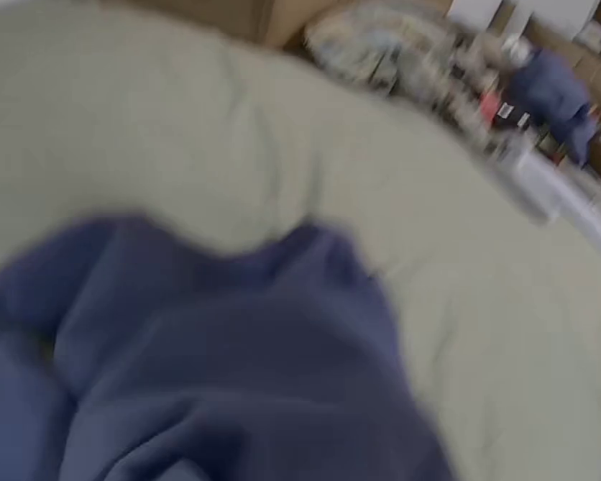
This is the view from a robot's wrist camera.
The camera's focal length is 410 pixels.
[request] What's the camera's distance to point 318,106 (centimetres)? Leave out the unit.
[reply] 44.9
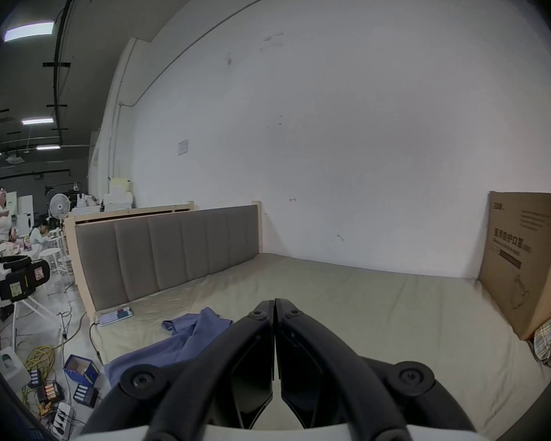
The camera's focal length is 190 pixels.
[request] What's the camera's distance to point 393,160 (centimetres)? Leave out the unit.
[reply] 89.2
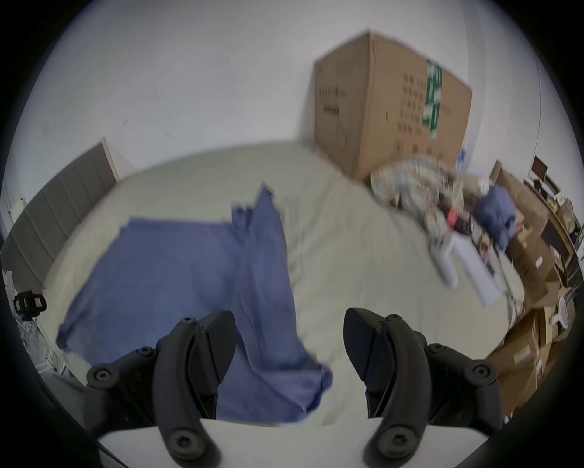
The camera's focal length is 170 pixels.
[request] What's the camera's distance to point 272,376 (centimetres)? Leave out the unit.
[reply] 16.3
